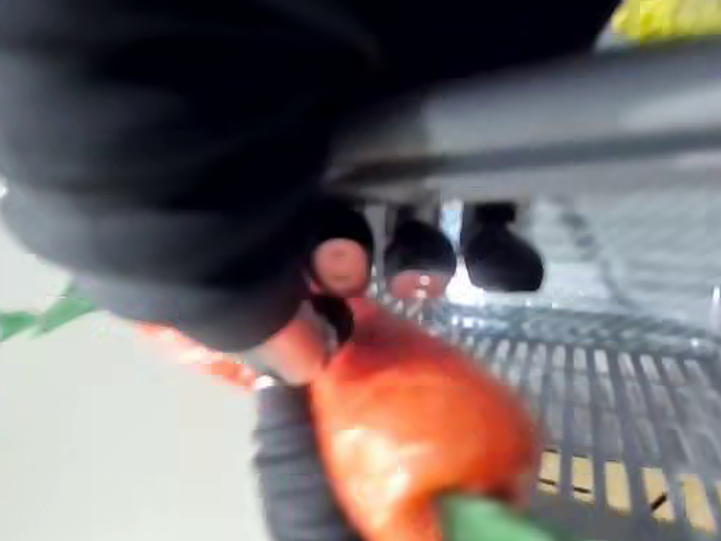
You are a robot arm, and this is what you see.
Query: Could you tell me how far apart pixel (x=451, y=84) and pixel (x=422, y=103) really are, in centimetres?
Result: 0.5 centimetres
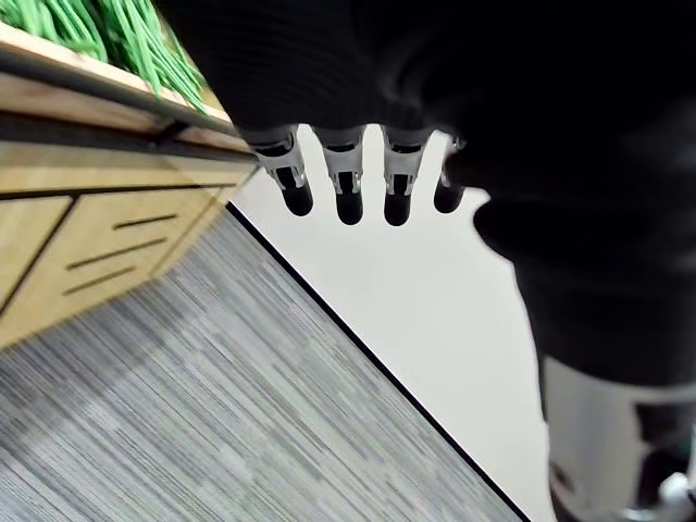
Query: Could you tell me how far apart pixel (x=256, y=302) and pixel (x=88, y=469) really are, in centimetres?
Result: 69.6 centimetres
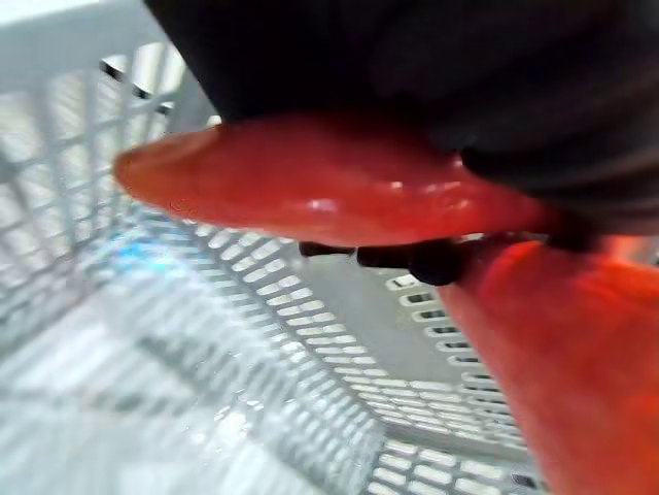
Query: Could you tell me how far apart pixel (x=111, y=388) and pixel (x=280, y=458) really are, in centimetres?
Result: 14.4 centimetres
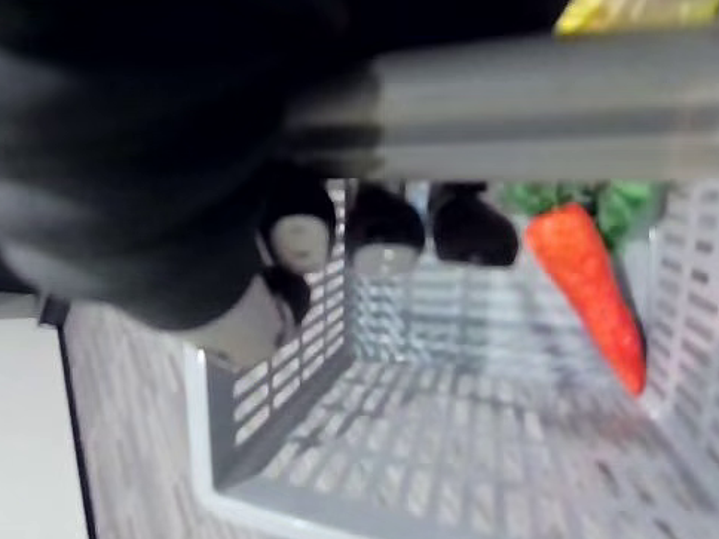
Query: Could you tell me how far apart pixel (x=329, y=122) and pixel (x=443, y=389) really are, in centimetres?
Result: 31.8 centimetres
